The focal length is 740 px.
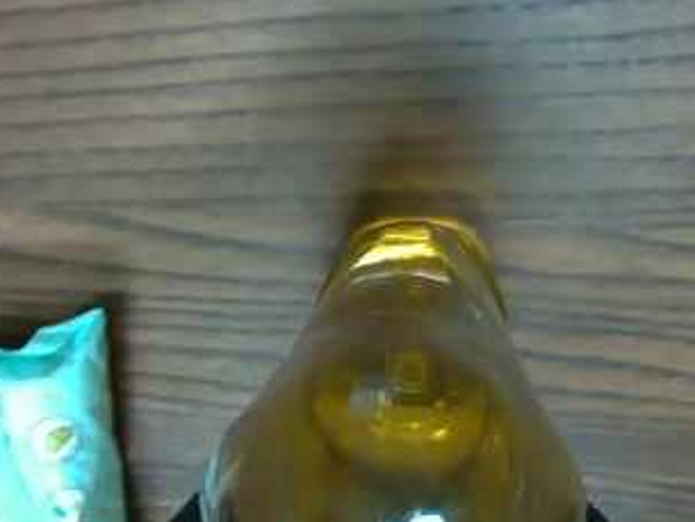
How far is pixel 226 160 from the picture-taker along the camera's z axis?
0.195 meters

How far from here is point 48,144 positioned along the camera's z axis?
200mm

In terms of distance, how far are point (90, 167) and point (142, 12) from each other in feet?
0.139

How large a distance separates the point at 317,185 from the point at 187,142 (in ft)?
0.116

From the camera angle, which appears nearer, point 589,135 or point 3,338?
point 589,135

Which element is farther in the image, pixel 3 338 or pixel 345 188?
pixel 3 338

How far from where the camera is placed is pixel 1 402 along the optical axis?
183 mm

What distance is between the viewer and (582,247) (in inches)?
7.43

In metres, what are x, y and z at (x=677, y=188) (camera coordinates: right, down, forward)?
(0.085, -0.019, 0.183)

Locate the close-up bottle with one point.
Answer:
(404,468)

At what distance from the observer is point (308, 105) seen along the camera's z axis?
0.190 meters

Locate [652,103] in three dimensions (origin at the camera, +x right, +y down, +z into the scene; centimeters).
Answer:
(7.7, -4.0, 17.9)

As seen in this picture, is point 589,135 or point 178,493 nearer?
point 589,135

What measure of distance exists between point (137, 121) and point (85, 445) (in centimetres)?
8.3

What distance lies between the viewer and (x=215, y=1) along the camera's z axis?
0.187 m

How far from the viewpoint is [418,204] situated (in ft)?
0.628

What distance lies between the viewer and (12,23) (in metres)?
0.194

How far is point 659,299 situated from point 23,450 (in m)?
0.165
